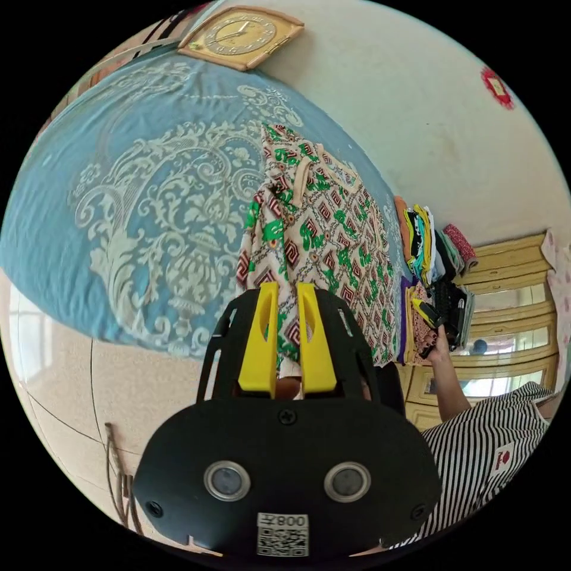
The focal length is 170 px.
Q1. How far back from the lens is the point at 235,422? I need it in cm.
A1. Approx. 4.4 cm.

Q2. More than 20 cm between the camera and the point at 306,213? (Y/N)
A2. Y.

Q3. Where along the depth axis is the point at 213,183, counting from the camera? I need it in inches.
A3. Approx. 8.7 in.

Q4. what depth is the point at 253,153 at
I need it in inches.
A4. Approx. 10.7 in.

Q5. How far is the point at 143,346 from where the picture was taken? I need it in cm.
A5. Approx. 16.3 cm.

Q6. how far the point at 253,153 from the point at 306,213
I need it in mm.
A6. Approx. 173 mm.

